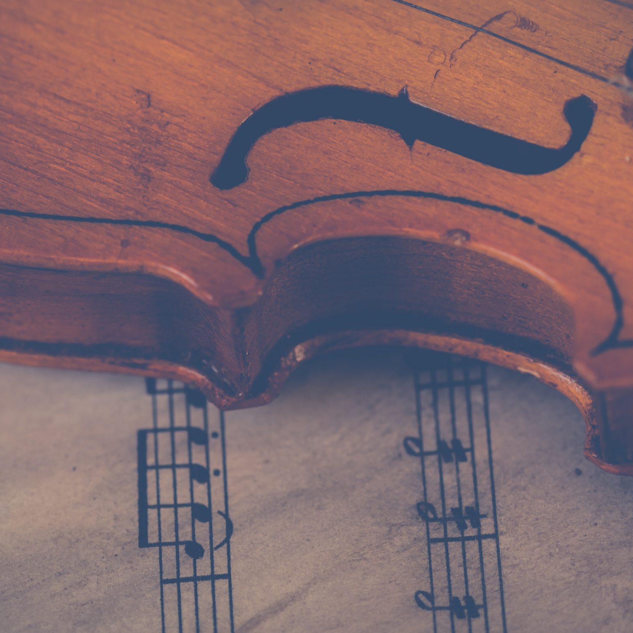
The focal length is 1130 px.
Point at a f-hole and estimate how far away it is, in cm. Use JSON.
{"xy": [404, 127], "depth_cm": 20.8}
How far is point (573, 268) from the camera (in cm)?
19.6
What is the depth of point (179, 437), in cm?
24.5
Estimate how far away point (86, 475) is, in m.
0.242
